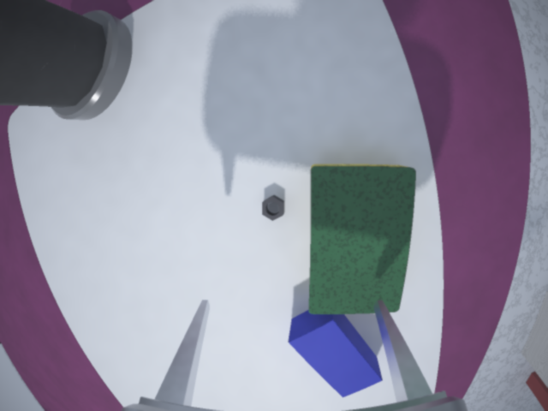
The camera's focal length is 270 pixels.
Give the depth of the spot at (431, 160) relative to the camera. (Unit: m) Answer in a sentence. The depth is 0.143 metres.
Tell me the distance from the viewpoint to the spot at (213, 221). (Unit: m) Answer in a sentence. The spot at (213, 221) sits about 0.171 metres away.
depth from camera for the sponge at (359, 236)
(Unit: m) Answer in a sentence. It's about 0.135 metres away.
